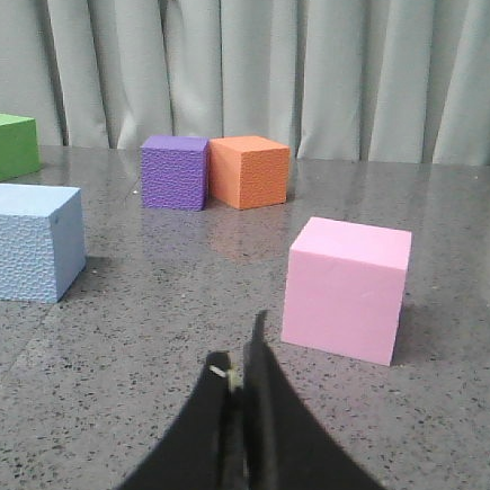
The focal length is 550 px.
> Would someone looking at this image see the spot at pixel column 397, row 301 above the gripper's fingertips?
yes
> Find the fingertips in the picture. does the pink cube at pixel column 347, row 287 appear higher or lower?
higher
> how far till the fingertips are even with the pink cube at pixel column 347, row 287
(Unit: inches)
6.8 inches
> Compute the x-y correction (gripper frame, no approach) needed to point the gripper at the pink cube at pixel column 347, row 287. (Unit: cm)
5.8 centimetres right and 5.8 centimetres down
